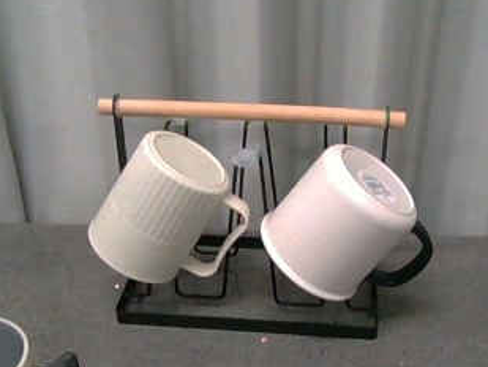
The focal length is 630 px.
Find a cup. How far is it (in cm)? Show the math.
Pixel: (172, 187)
Endpoints: (134, 279), (212, 155)
Size in the image = sqrt((212 - 134)**2 + (279 - 155)**2) = 146 px
Physical size ~ 11.6 cm
Distance = focal length * physical size / size in the image = 630 * 11.6 / 146 = 50.1 cm
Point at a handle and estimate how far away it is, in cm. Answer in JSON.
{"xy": [201, 268], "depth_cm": 52.4}
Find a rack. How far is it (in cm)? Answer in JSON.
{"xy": [250, 298], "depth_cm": 57.8}
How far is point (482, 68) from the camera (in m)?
0.617
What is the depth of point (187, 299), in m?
0.572
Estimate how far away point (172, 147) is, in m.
0.486
